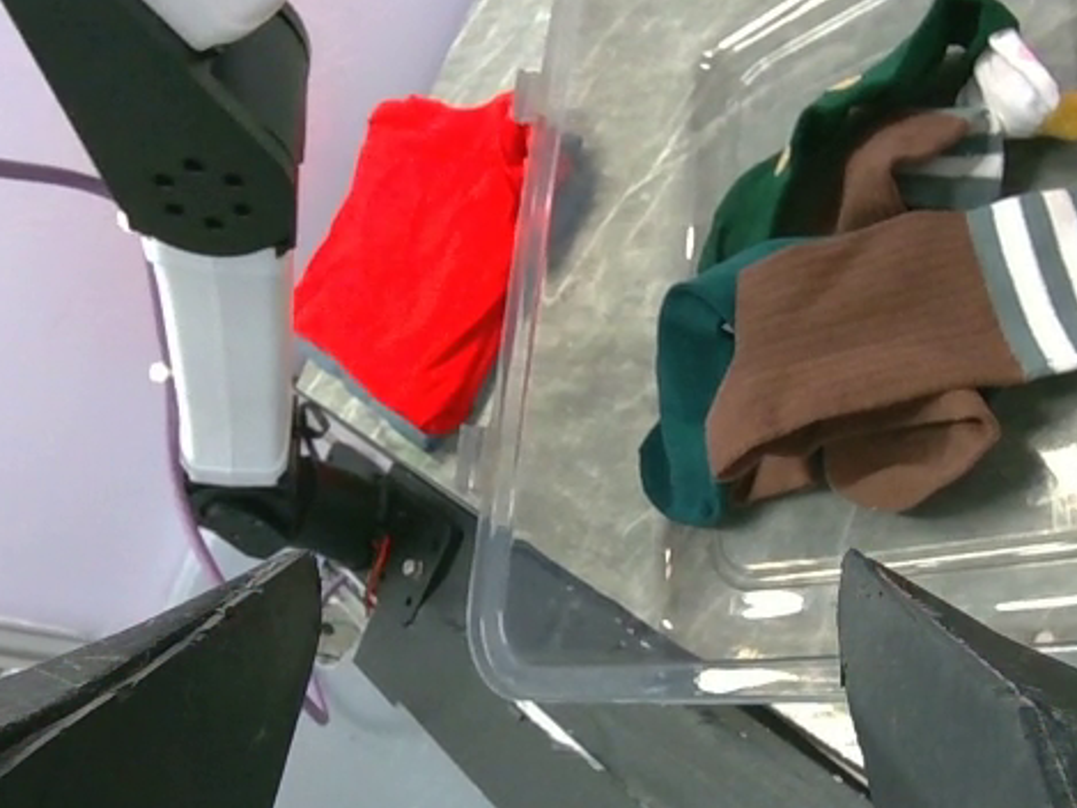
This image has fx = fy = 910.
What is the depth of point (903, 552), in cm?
35.9
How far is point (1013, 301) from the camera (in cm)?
32.6
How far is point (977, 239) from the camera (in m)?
0.339
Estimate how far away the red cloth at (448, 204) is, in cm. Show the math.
True span ≈ 21.9 cm
Edge pixels: (367, 390), (494, 100)
Span in pixels = √((494 − 367)² + (390 − 100)²) = 317 px
Distance = focal length × true span / span in pixels = 910 × 21.9 / 317 = 62.9 cm
